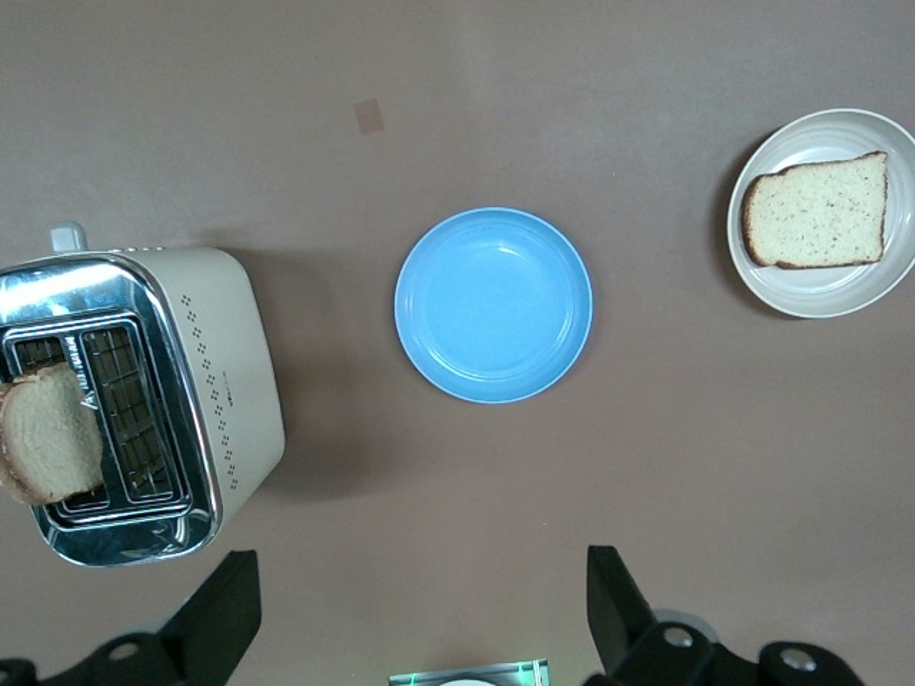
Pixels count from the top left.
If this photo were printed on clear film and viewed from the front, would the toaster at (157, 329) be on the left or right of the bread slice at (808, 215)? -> left
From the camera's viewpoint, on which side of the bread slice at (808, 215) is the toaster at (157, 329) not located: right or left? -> right
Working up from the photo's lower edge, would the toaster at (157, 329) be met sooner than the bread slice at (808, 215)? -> yes
